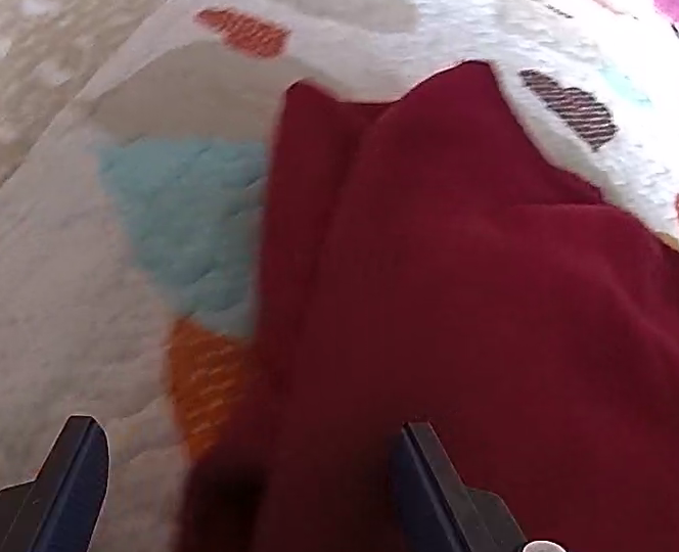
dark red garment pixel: (x=510, y=395)
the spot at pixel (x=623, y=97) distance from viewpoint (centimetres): 41.7
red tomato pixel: not in this picture
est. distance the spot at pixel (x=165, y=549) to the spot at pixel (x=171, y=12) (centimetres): 23.0
